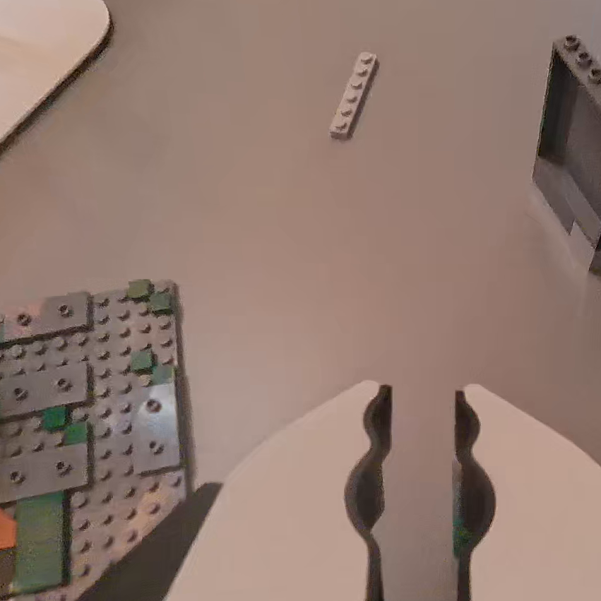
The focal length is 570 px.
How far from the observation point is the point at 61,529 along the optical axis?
0.659 ft

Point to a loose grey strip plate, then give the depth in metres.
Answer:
(355, 95), 0.283 metres

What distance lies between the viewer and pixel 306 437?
0.105 m

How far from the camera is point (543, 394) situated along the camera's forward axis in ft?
0.620

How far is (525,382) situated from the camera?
19.3 cm

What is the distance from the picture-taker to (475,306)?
215 mm

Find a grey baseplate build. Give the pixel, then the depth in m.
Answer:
(80, 450), 0.215 m

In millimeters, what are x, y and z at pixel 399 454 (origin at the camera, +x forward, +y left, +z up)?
(191, -35, -55)

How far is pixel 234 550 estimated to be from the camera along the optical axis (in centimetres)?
7.9

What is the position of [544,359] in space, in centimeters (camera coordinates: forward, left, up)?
(19.6, -9.0, -2.1)

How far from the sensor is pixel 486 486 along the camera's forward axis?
0.086m

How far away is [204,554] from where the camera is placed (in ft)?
0.257
